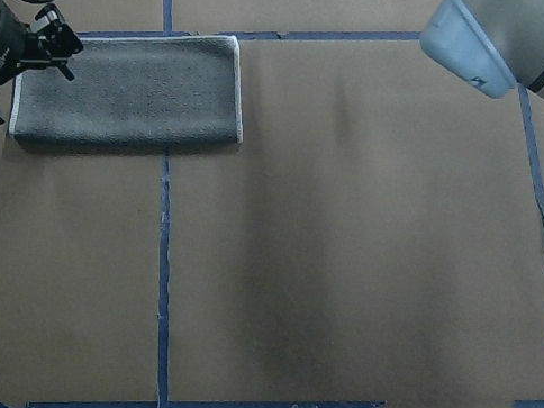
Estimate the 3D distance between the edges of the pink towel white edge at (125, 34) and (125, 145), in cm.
13.4
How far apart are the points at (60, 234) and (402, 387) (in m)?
0.373
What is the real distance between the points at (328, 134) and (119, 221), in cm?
24.6
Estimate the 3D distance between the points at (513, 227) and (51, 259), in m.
0.481
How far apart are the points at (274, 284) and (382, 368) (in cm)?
13.1
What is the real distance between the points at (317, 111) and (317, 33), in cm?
9.7
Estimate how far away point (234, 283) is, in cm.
80.0
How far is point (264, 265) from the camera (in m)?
0.801
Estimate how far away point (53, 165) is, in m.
0.846
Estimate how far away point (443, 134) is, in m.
0.859
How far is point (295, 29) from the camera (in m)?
0.898
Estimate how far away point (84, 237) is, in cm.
81.4
